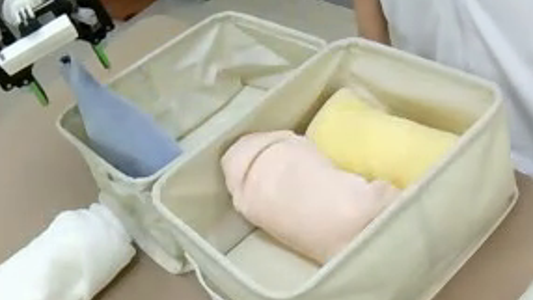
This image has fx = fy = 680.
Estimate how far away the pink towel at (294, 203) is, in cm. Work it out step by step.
Actual size ≈ 9.2 cm
Edge pixels: (276, 238), (321, 155)
Size in the image = √((321 − 276)² + (238 − 155)²) = 94 px
Distance from the camera = focal length × actual size / size in the image = 680 × 9.2 / 94 = 66.6 cm
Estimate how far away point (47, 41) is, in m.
0.600
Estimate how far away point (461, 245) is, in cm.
57.8
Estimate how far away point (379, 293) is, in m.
0.528
